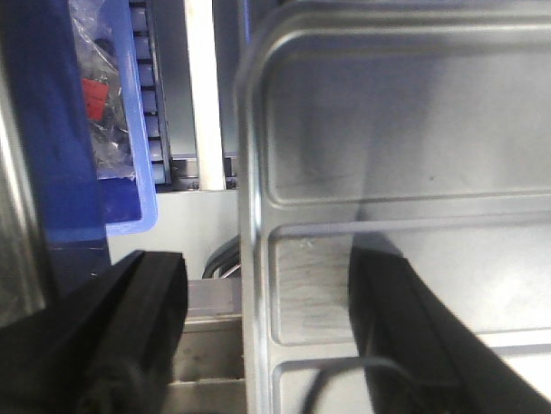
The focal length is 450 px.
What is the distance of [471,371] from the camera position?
0.242 ft

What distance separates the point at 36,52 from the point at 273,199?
69mm

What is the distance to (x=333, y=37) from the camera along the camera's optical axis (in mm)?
98

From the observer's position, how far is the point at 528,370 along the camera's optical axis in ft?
0.457

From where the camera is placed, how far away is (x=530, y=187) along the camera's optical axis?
0.389 feet

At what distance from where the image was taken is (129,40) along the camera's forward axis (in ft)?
1.613

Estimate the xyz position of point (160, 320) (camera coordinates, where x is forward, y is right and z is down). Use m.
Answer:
(0.095, -0.024, 0.024)

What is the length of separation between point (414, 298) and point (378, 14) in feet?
0.200

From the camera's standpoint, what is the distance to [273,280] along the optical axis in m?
0.124

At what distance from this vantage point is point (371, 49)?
10.0 cm

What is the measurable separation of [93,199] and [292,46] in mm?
91

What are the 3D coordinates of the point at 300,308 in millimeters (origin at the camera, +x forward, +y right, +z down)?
(128, 7, 28)

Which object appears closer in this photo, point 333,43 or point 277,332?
point 333,43

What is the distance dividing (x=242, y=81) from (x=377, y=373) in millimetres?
68

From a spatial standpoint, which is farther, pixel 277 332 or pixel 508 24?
pixel 277 332

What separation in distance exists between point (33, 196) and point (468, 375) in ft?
0.317

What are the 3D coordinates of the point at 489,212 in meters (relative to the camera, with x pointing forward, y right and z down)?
(0.120, 0.056, 0.001)

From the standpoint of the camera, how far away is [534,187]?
11.9 cm

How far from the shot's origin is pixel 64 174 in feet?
0.403
